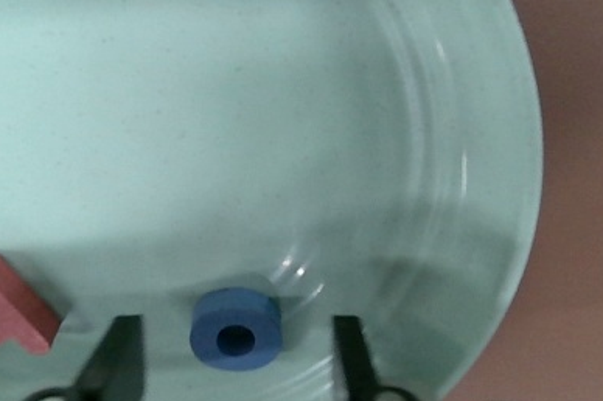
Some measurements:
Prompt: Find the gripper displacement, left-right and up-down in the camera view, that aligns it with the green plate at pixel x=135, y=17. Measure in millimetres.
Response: 19 to the left; 87 up

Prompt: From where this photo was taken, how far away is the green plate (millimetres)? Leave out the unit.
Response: 130

